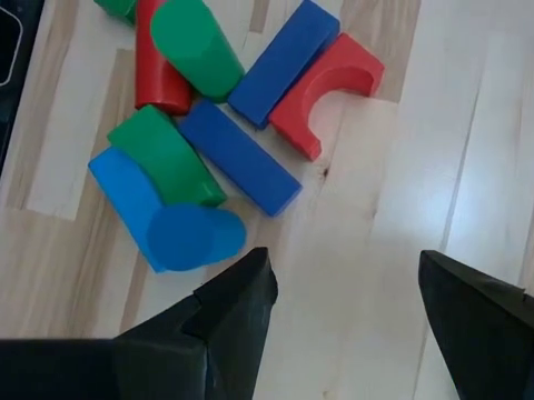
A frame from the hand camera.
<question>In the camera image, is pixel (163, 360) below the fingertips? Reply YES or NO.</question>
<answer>YES.</answer>
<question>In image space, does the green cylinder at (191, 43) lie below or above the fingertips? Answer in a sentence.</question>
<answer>In the camera image, the green cylinder at (191, 43) is above the fingertips.</answer>
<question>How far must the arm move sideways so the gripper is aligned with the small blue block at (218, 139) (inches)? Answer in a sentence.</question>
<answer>The side offset from the fingertips to the small blue block at (218, 139) works out to 2.5 in left.</answer>
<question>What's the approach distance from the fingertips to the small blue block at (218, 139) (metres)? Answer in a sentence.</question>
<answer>To be level with the small blue block at (218, 139), the gripper must still advance 0.105 m.</answer>
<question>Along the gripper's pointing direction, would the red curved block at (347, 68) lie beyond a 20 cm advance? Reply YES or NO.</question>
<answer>NO</answer>
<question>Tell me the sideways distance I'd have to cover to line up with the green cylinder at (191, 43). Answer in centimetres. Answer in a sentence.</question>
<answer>Lining my fingers up with the green cylinder at (191, 43) takes a sideways move of 6.5 cm left.</answer>
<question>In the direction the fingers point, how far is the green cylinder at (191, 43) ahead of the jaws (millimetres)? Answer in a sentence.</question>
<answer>The fingertips would come level with the green cylinder at (191, 43) after a forward move of 78 mm.</answer>
